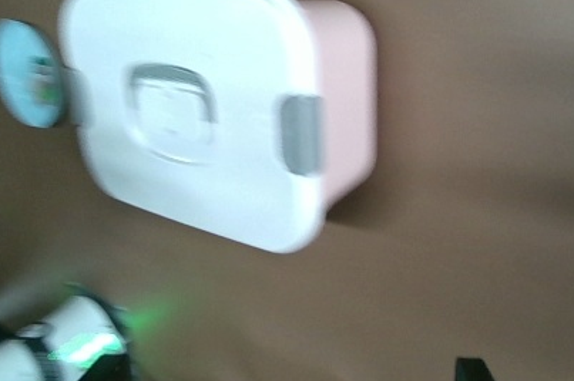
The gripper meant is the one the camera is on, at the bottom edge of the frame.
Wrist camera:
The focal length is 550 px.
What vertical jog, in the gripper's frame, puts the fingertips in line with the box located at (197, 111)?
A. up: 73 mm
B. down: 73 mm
A. up: 73 mm
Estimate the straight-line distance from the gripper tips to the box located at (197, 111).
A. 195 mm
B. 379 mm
B. 379 mm
